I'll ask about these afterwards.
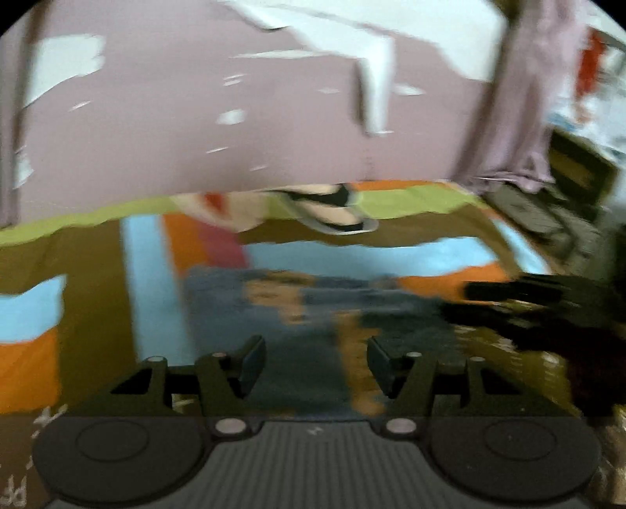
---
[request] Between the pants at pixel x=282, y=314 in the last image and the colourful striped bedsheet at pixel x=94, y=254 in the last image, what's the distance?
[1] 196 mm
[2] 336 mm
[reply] 1
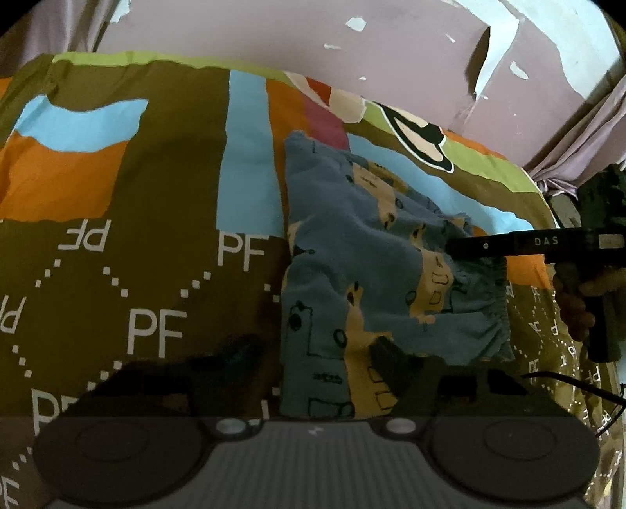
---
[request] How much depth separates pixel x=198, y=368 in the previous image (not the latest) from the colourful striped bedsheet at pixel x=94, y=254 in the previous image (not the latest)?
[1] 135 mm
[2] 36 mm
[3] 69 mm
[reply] 1
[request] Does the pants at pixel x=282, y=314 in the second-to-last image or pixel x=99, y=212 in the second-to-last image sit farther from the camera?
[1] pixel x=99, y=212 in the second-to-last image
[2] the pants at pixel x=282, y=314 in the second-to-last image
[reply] 1
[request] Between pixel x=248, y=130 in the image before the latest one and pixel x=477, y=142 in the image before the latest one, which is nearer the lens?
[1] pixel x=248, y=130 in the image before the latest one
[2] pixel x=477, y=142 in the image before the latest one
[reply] 1
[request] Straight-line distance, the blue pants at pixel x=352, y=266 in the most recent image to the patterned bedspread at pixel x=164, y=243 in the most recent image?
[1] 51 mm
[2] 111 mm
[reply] 2
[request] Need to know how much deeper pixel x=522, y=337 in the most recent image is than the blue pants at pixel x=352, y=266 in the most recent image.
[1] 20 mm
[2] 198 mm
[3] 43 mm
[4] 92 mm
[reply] 4
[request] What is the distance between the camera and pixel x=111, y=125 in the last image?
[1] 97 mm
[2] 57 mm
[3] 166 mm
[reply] 3
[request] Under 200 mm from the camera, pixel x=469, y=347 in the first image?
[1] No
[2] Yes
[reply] 1
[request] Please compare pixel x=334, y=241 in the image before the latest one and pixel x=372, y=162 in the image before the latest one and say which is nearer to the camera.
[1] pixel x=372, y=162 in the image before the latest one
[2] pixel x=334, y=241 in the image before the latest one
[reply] 2
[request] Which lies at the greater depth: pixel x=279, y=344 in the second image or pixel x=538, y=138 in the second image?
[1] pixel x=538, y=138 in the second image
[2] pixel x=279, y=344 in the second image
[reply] 1
